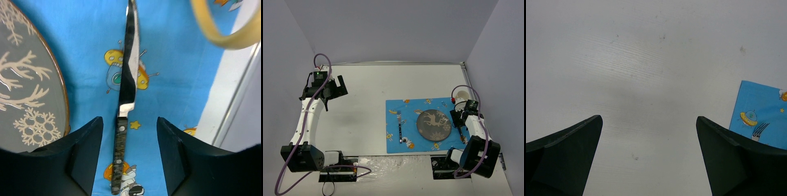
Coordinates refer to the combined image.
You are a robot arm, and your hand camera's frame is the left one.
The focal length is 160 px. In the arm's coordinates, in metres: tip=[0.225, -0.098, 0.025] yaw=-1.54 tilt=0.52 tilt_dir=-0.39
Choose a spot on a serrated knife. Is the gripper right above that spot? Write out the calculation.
Serrated knife: pixel (124, 97)
Where the gripper would land: (126, 112)
Gap right in the image ≈ 0.000 m
Gap up in the image ≈ 0.017 m
Image right, in the arm's axes = (cos(yaw), sin(yaw)) = (cos(-1.54), sin(-1.54)) = (0.031, -1.000)
Image up, in the arm's axes = (-sin(yaw), cos(yaw)) = (1.000, 0.031)
Move = gap right * image right + gap up * image up = 0.000 * (0.031, -1.000) + 0.017 * (1.000, 0.031) = (0.017, 0.001) m
New position = tip + move = (0.225, -0.098) + (0.017, 0.001) = (0.242, -0.097) m
Distance to move = sqrt(0.017^2 + 0.001^2) = 0.017 m
Lined up (within 0.02 m)? 0.017 < 0.02, so yes
